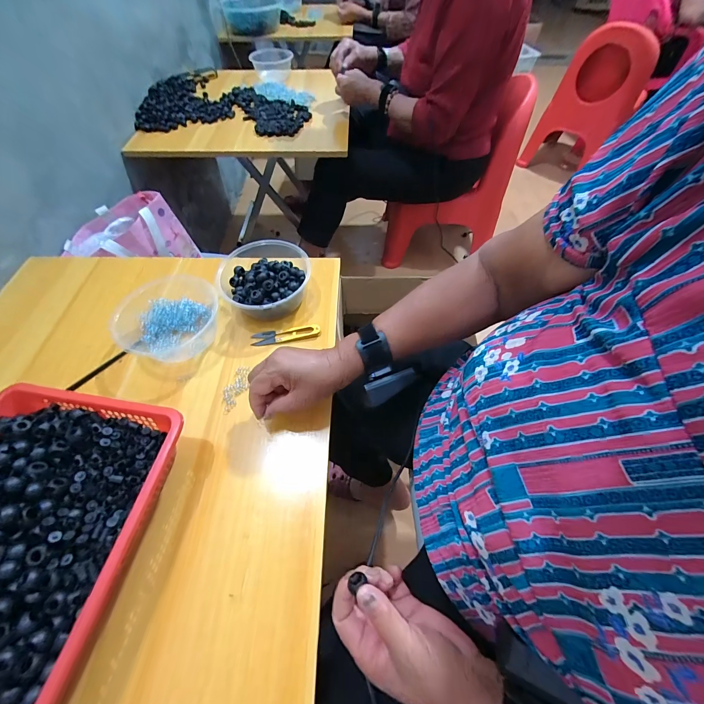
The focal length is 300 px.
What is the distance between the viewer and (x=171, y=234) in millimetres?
721

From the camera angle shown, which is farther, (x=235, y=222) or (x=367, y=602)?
(x=235, y=222)

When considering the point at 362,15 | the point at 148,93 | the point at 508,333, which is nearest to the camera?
the point at 508,333

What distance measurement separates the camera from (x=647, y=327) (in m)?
0.160

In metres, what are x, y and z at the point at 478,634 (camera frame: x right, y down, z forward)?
(0.119, 0.265, 0.285)

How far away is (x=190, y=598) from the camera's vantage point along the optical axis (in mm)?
303

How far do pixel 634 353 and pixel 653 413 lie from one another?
1.24 inches

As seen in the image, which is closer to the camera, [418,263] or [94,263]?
[94,263]

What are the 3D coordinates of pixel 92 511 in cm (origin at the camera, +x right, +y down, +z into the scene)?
(-26.7, 16.3, 31.2)

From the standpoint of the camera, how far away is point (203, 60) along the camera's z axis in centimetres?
111.3

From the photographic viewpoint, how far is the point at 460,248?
4.223 feet

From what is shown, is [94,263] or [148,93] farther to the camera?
[148,93]

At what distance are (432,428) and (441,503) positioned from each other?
0.264ft

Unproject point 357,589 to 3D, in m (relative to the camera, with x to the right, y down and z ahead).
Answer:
(0.005, 0.202, 0.258)

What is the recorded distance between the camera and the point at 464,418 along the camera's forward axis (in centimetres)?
27.4

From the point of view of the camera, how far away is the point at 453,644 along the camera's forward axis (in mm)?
255

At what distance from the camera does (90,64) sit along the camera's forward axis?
0.674m

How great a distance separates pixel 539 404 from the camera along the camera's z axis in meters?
0.199

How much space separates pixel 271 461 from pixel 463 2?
0.982m

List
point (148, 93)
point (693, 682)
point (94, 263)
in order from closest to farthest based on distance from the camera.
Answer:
point (693, 682)
point (94, 263)
point (148, 93)

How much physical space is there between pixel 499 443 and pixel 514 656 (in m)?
0.158

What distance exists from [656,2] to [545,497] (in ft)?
7.453

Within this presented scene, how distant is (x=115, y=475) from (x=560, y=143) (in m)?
2.510
